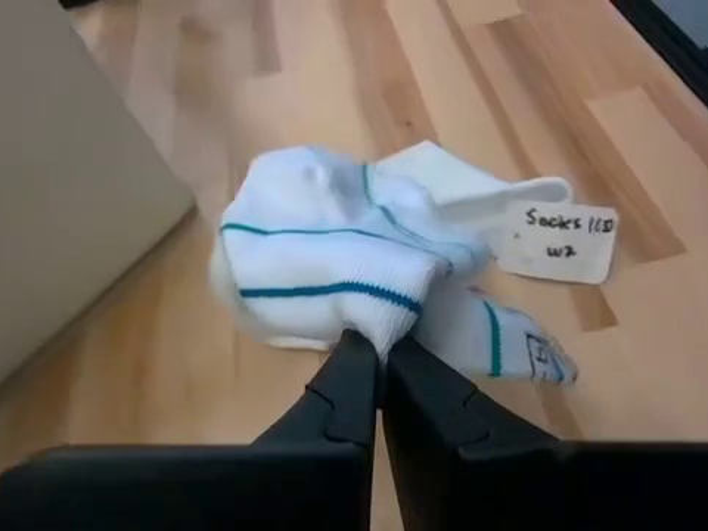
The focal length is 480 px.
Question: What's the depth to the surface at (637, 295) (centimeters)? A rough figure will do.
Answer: 22 cm

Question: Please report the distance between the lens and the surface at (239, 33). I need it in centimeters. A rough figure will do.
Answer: 40 cm

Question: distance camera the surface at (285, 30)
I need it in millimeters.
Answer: 387 mm

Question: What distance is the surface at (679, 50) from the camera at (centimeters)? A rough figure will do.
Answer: 29 cm

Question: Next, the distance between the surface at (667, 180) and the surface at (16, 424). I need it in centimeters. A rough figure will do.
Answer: 36 cm

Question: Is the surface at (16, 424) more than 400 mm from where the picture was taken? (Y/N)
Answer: N

